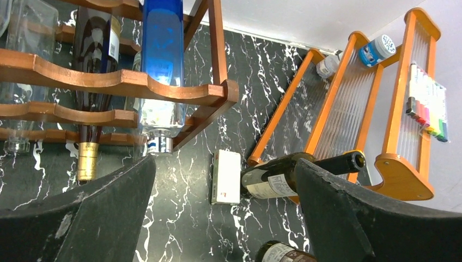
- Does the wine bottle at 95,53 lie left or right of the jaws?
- left
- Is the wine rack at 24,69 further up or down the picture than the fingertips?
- up
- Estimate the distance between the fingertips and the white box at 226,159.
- approximately 0.374 m
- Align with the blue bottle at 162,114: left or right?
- left
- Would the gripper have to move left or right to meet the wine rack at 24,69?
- left
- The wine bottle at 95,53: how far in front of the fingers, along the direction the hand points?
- approximately 0.285 m
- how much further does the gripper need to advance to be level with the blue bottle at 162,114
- approximately 0.138 m
